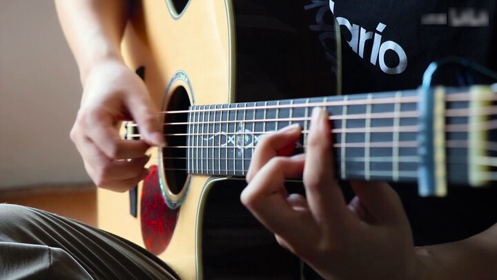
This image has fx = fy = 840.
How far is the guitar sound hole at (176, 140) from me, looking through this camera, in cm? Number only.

73

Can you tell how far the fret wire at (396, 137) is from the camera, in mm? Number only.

473

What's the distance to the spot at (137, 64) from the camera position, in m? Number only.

0.88

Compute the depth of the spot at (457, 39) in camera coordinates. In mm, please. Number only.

620

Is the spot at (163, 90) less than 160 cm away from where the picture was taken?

yes

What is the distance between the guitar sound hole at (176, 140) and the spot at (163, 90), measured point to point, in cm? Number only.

9

